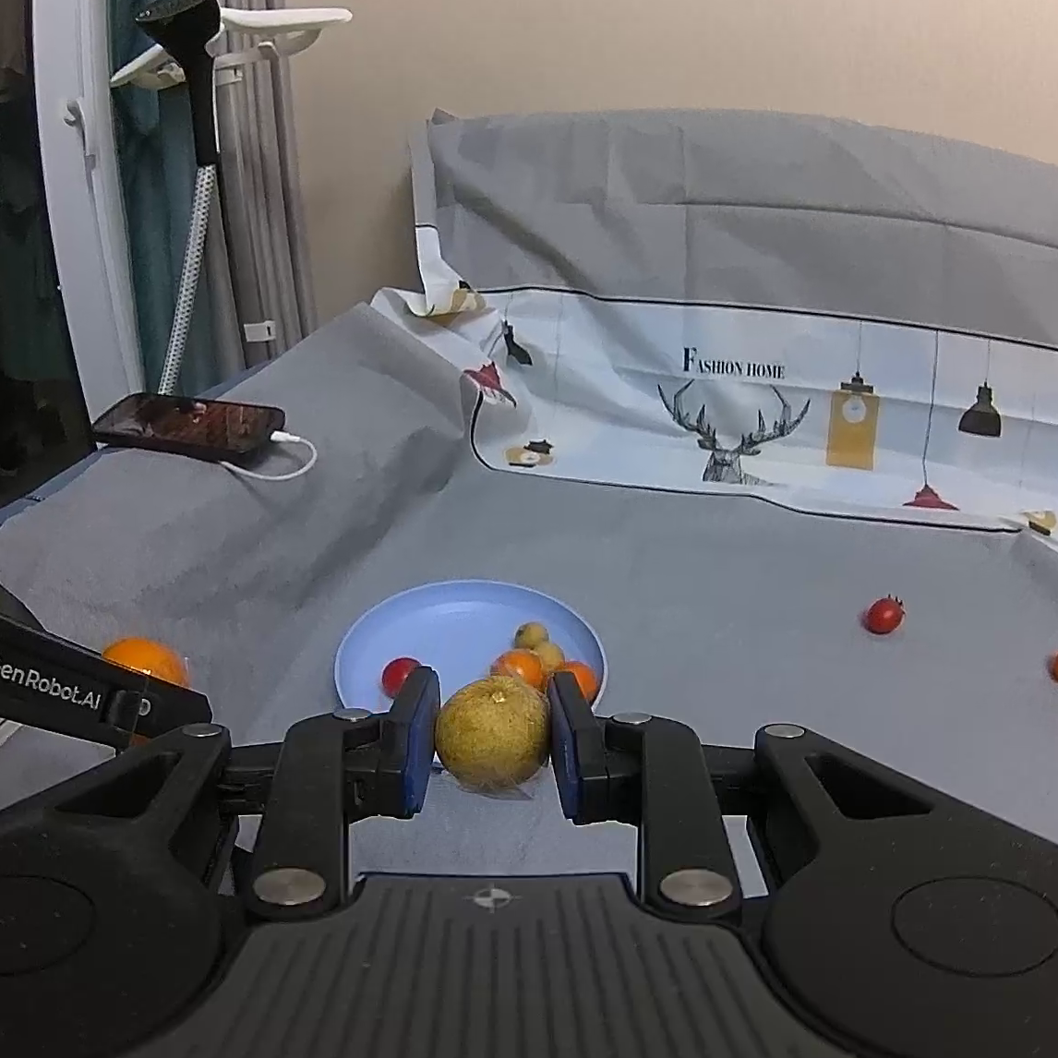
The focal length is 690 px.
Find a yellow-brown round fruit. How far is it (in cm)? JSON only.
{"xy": [492, 736], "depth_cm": 11.6}
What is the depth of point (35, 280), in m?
1.283
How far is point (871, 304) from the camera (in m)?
0.676
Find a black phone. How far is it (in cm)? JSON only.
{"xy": [215, 432], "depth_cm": 50.0}
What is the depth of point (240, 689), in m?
0.456
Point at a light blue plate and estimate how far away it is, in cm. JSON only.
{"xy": [451, 628], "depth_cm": 54.2}
